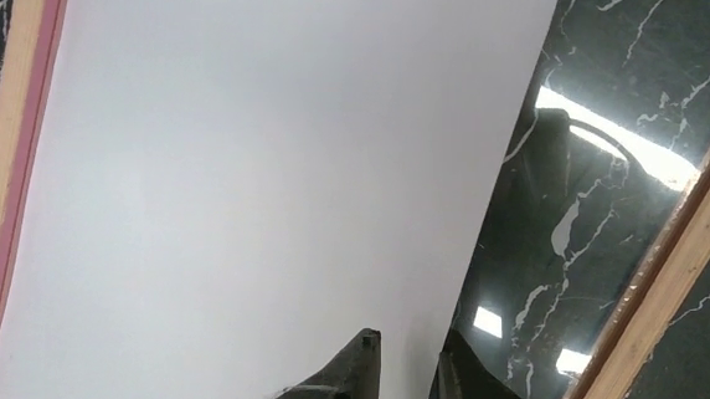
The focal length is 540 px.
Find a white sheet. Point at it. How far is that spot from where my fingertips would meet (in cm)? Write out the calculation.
Where the fingertips would meet: at (404, 340), depth ≈ 14.9 cm
White sheet: at (283, 108), depth ≈ 26.0 cm
Forward = object depth - fingertip depth = 26.0 - 14.9 = 11.1 cm
Right of the fingertips ≈ -6.5 cm
Down from the fingertips ≈ -9.9 cm
Distance = √(forward² + right² + down²) = √(11.1² + (-6.5)² + (-9.9)²) = 16.2 cm
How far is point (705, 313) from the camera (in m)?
0.254
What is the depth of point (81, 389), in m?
0.322
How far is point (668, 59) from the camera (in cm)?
22.9
